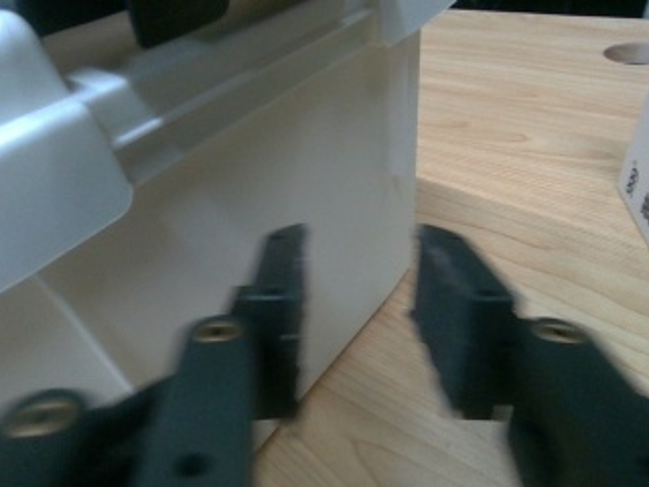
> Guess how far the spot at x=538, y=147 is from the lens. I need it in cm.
The depth is 27.6 centimeters.
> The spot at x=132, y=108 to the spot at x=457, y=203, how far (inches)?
The distance is about 7.9 inches.
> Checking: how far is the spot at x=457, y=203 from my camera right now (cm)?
About 24.5 centimeters from the camera.
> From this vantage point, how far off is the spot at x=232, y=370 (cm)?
6.0 centimeters.
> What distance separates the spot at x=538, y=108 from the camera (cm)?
The camera is 31.2 centimeters from the spot at x=538, y=108.
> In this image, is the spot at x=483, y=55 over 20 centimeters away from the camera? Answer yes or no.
yes
